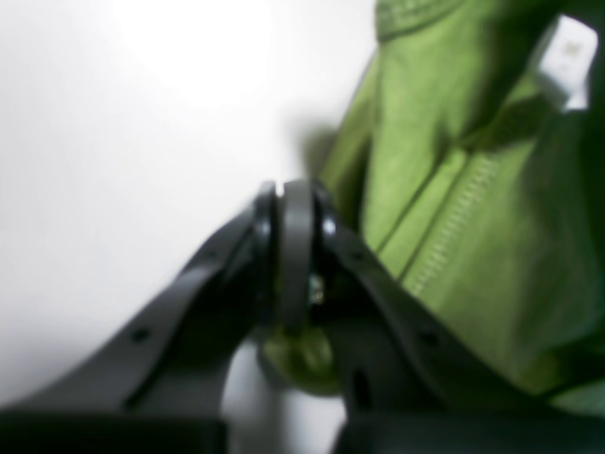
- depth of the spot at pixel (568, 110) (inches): 6.0
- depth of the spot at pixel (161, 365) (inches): 2.2
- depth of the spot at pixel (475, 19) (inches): 5.3
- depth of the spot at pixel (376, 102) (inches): 5.0
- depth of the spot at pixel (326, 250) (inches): 3.6
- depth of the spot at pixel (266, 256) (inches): 3.7
